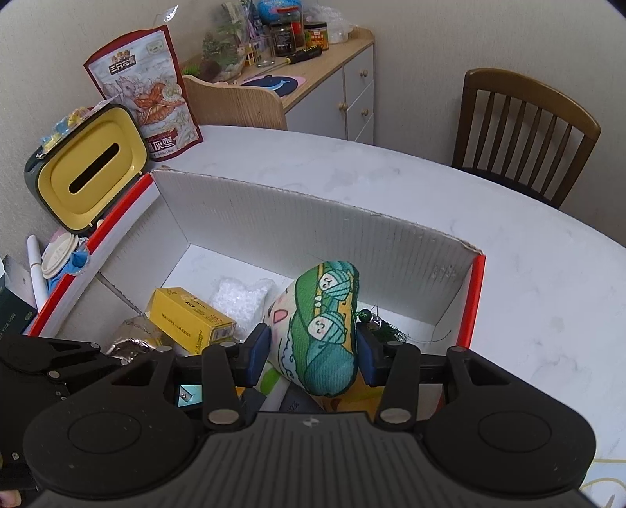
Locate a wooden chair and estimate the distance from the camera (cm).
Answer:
(524,129), 65.5 cm

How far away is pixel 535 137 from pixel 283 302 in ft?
3.169

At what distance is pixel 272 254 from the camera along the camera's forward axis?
25.8 centimetres

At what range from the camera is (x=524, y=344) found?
21.1 centimetres

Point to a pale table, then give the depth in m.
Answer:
[391,183], 0.342 m

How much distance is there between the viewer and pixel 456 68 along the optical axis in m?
0.685

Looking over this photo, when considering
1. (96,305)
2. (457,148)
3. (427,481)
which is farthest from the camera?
(457,148)

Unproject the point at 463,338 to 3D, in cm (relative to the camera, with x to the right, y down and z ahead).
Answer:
(7.5, 3.8, 12.5)

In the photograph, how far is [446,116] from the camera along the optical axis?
0.839 m

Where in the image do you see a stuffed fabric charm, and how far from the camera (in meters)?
(325, 332), 0.126 meters

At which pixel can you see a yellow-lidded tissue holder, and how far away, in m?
(90, 172), 0.318 m

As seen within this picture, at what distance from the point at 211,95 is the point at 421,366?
0.535 meters

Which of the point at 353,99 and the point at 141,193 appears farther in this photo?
the point at 353,99

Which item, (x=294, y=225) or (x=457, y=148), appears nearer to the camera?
(x=294, y=225)

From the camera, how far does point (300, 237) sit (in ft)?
0.728

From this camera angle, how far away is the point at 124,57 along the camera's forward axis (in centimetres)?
29.1

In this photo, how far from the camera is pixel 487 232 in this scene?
11.24 inches

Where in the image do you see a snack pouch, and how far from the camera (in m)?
(145, 90), 0.338 m

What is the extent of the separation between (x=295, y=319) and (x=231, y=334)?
102 millimetres

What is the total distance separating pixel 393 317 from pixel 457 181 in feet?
0.701

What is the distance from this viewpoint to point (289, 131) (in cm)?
43.6

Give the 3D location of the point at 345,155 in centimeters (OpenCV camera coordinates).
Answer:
(4.9, -14.4, 38.2)
